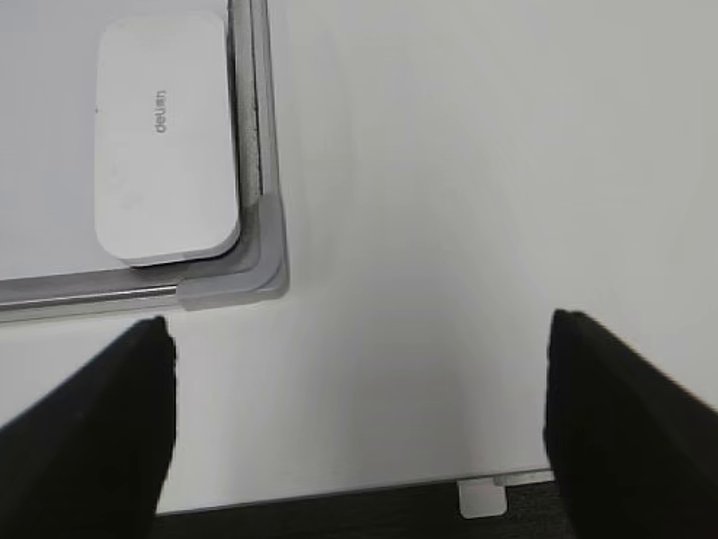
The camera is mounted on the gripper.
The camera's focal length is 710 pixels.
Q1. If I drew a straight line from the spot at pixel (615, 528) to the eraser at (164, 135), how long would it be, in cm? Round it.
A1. 27

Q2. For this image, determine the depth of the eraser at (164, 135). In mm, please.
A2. 320

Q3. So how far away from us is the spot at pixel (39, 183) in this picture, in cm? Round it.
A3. 34

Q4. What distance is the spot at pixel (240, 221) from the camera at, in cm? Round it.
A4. 32

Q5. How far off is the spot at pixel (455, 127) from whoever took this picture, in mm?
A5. 361

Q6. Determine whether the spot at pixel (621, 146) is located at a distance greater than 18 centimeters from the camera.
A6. Yes

